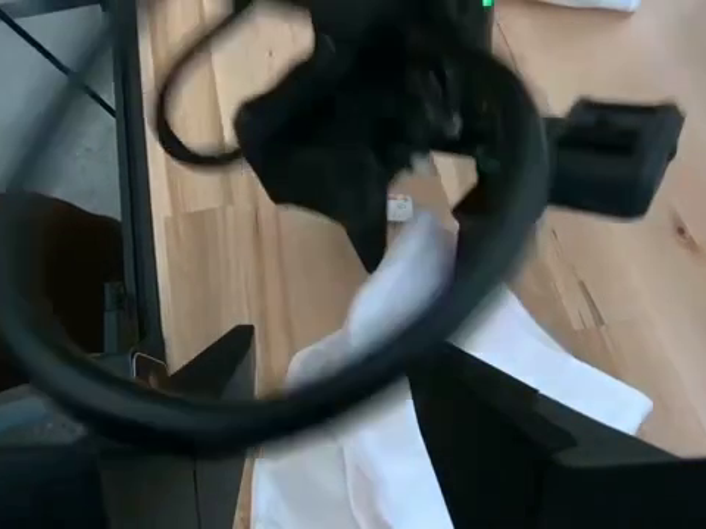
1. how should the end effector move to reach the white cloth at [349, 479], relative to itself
Right by 0.020 m, down by 0.132 m, forward by 0.094 m.
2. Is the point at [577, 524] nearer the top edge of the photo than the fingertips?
No.
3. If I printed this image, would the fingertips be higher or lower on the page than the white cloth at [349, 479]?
Higher.
